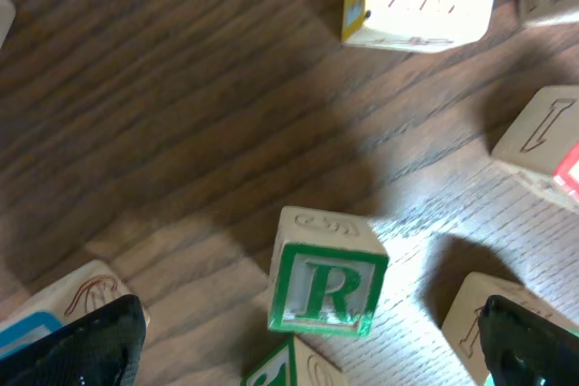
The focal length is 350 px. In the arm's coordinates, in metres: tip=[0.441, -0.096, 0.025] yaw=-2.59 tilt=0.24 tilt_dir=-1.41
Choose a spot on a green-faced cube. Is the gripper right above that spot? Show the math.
Green-faced cube: at (296, 368)
Spot straight below the gripper: (305, 312)
Offset right in the image: about -0.002 m
Offset up in the image: about -0.029 m
Image right, in the arm's axes = (cos(yaw), sin(yaw)) = (cos(-2.59), sin(-2.59)) = (-0.852, -0.524)
Image up, in the arm's axes = (-sin(yaw), cos(yaw)) = (0.524, -0.852)
Move = offset right * image right + offset up * image up = -0.002 * (-0.852, -0.524) + (-0.029) * (0.524, -0.852) = (-0.013, 0.026) m
Goal = tip + move = (0.441, -0.096) + (-0.013, 0.026) = (0.428, -0.070) m
Distance to move = sqrt((-0.013)^2 + 0.026^2) = 0.029 m
Lined up (within 0.02 m)? 0.029 >= 0.02, so no
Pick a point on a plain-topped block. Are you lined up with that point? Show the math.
Plain-topped block: at (481, 285)
Spot straight below the gripper: (305, 312)
Offset right in the image: about 0.067 m
Offset up in the image: about -0.007 m, after correcting for the viewing angle (in raw pixels, the point is above the landing spot)
Image right, in the arm's axes = (cos(yaw), sin(yaw)) = (cos(-2.59), sin(-2.59)) = (-0.852, -0.524)
Image up, in the arm's axes = (-sin(yaw), cos(yaw)) = (0.524, -0.852)
Move = offset right * image right + offset up * image up = 0.067 * (-0.852, -0.524) + (-0.007) * (0.524, -0.852) = (-0.061, -0.029) m
Goal = tip + move = (0.441, -0.096) + (-0.061, -0.029) = (0.380, -0.125) m
Distance to move = sqrt((-0.061)^2 + (-0.029)^2) = 0.068 m
Lined up (within 0.02 m)? 0.068 >= 0.02, so no
